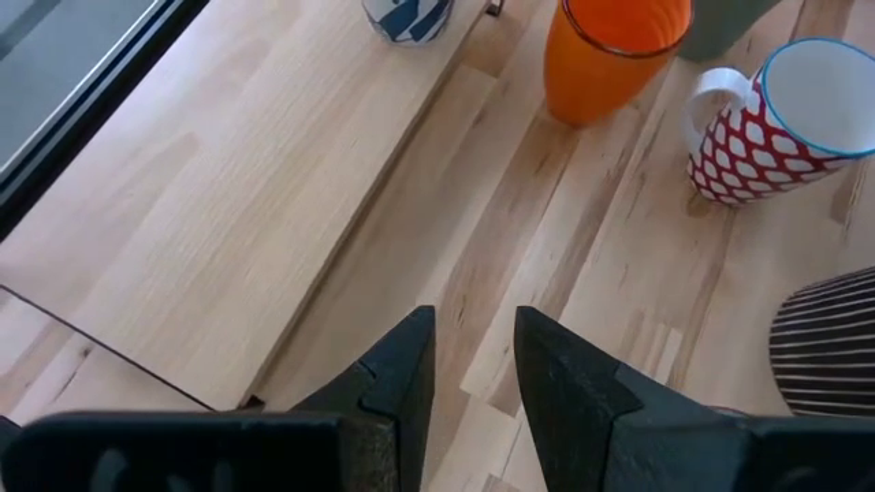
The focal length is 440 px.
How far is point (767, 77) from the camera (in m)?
0.275
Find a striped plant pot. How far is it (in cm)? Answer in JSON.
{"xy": [822, 340], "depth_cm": 28.2}
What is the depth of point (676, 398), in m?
0.063
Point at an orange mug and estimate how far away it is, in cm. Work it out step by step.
Location: (615, 38)
Opposite edges: (544, 62), (665, 62)
Size in pixels = 665 - 544 = 121 px
Real size ≈ 8.1 cm
Distance = focal length × real size / size in pixels = 440 × 8.1 / 121 = 29.5 cm
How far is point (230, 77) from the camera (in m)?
0.331
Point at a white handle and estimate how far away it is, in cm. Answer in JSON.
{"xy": [721, 79], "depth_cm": 28.4}
